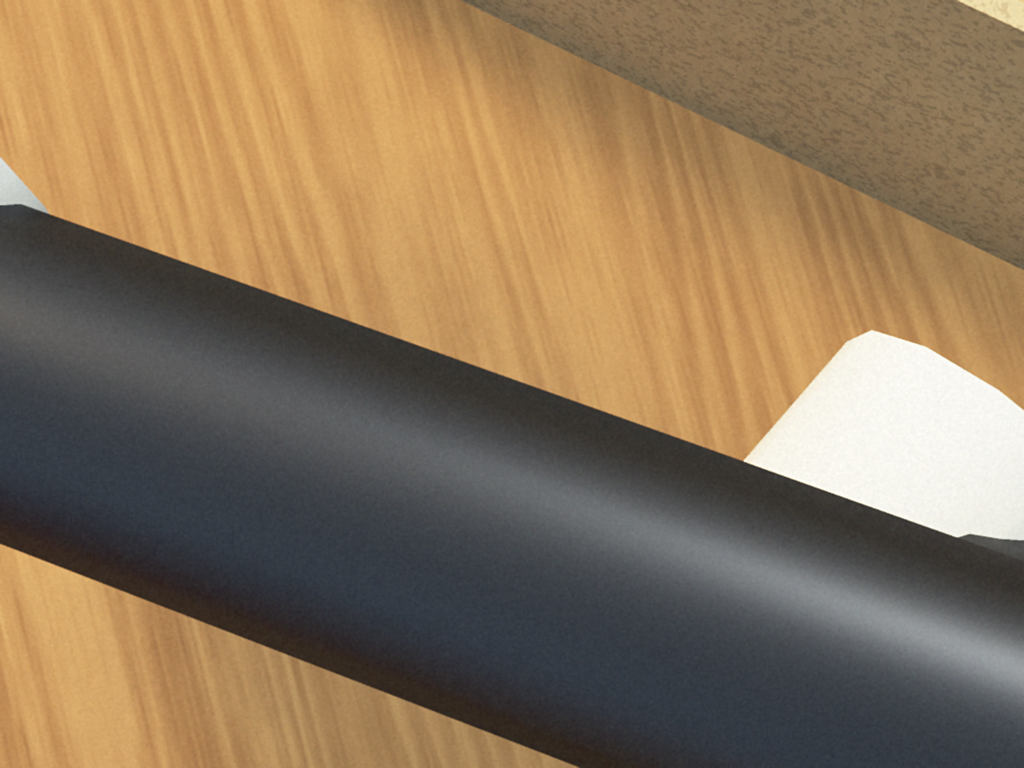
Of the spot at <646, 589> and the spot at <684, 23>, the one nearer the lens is the spot at <646, 589>.
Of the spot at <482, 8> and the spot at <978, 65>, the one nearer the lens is the spot at <978, 65>.
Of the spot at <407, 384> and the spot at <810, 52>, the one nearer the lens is the spot at <407, 384>.
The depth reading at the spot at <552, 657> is 684 mm.
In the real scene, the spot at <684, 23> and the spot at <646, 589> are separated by 304 mm, point to point.
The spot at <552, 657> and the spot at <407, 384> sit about 71 mm from each other.
